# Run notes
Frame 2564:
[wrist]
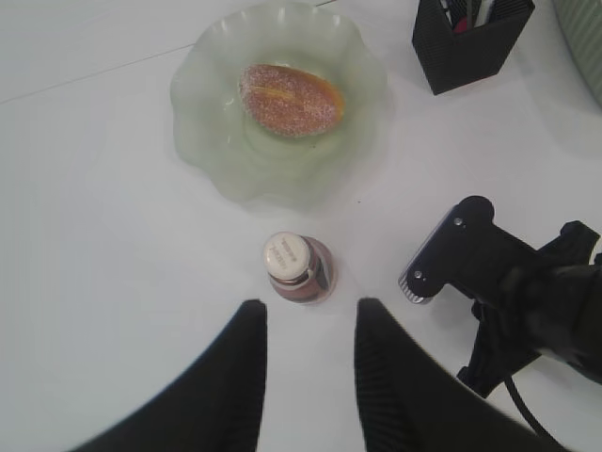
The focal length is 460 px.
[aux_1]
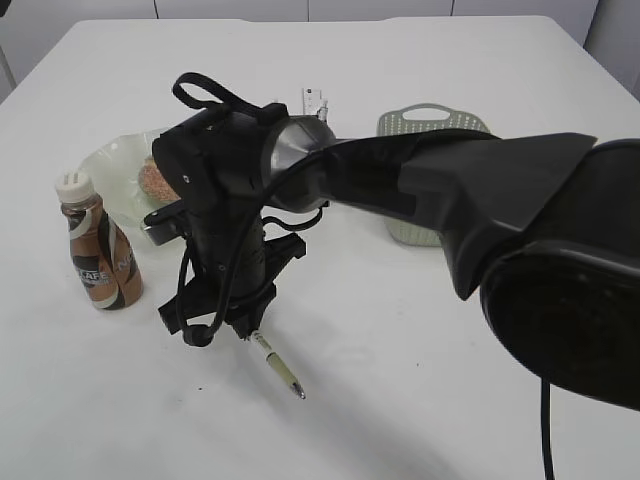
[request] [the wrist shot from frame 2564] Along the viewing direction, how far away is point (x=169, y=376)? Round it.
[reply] 46 centimetres
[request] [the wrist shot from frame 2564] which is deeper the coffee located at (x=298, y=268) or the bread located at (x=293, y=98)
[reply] The bread
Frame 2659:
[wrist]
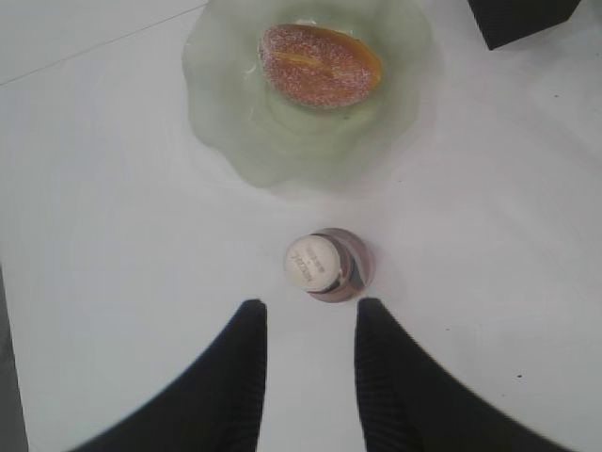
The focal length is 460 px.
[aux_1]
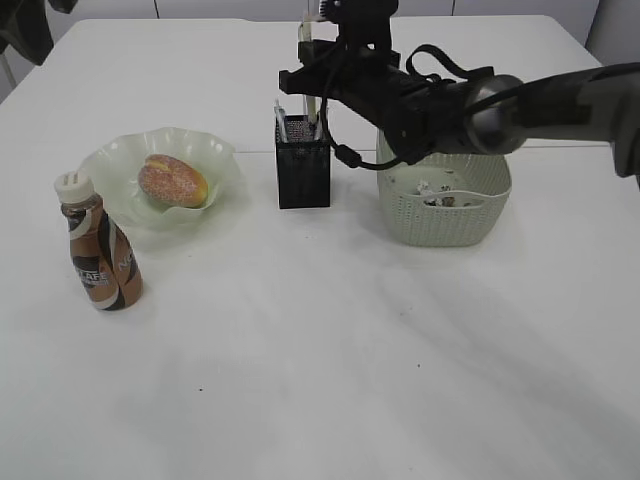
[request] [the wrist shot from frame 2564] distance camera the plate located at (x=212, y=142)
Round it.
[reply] 48 centimetres
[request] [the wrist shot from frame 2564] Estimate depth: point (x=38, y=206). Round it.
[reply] 52 centimetres
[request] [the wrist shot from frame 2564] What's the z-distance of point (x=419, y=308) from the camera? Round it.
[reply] 45 centimetres
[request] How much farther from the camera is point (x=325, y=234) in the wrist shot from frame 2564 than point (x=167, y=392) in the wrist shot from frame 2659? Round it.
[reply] 40 centimetres
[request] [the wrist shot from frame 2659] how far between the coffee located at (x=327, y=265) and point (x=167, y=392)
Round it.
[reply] 19 centimetres
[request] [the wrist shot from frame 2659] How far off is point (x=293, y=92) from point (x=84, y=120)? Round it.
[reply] 24 centimetres
